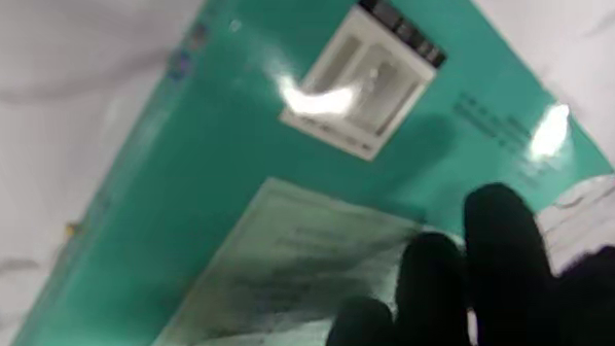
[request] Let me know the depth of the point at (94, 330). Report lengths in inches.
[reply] 4.3 inches
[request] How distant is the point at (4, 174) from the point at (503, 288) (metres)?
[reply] 0.081 metres
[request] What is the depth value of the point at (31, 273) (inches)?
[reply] 3.7 inches
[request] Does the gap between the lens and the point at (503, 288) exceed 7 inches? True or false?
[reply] false
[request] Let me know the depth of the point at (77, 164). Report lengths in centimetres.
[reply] 9.1 centimetres
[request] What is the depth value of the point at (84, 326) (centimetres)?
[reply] 10.8 centimetres
